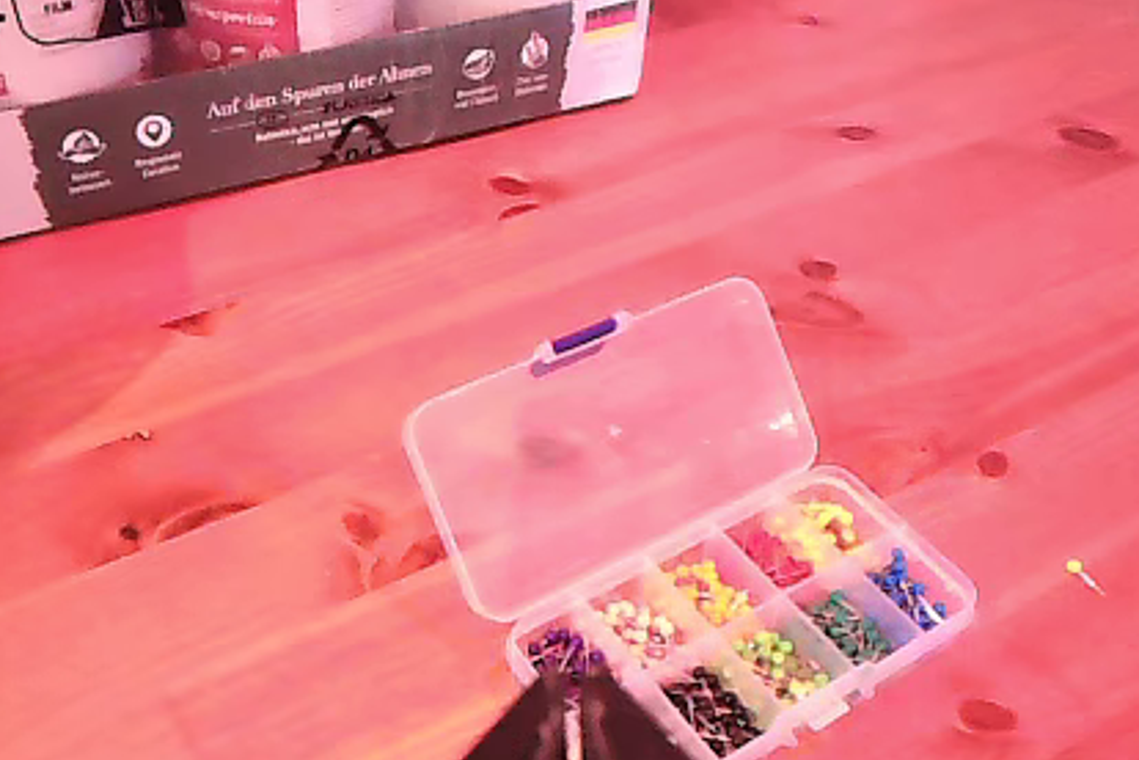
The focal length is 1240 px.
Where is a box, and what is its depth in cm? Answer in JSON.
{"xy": [631, 452], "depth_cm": 40.8}
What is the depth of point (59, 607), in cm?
34.8
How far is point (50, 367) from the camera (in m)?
0.415
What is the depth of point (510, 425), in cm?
39.3
